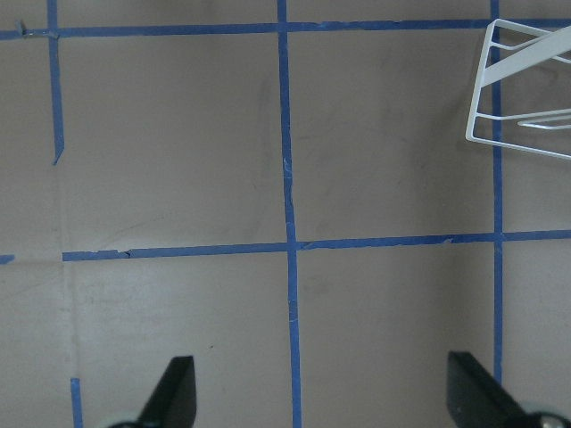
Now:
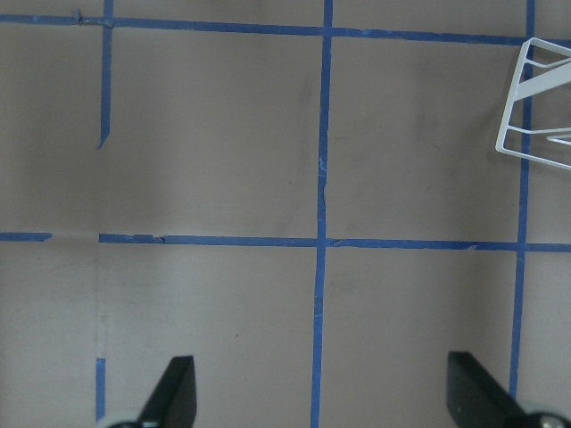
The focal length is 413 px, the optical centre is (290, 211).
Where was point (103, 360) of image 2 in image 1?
[77, 380]
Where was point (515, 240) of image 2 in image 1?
[491, 230]
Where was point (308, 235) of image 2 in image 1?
[277, 240]
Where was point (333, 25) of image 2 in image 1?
[288, 20]
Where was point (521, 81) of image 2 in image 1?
[488, 65]
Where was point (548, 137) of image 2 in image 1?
[519, 123]
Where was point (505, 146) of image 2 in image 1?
[475, 135]
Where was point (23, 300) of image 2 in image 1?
out of view
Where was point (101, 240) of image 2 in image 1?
[65, 258]
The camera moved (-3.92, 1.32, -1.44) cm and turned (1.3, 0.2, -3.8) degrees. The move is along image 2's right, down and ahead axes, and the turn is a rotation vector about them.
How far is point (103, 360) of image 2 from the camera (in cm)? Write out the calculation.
Match in image 1: (77, 380)
Lens distortion: small
With the camera's turn undone = (77, 380) rotated by (-1.3, -0.2, 3.8) degrees = (62, 377)
Shift in x = 62 - 103 = -41 px
Pixels from centre = 62 - 290 = -228 px
Depth = (focal length * move right - pixels from centre * move ahead) / shift = (413 * (-3.92) - (-228) * (-1.44)) / (-41) = (-1618.96 - 328.32) / (-41) = -1947.28 / (-41) = 47.5 cm
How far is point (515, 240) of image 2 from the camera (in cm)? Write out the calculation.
Match in image 1: (491, 230)
Lens distortion: small
With the camera's turn undone = (491, 230) rotated by (-1.3, -0.2, 3.8) degrees = (488, 253)
Shift in x = 488 - 515 = -27 px
Pixels from centre = 488 - 290 = 198 px
Depth = (focal length * move right - pixels from centre * move ahead) / shift = (413 * (-3.92) - 198 * (-1.44)) / (-27) = (-1618.96 - (-285.12)) / (-27) = -1333.84 / (-27) = 49.4 cm
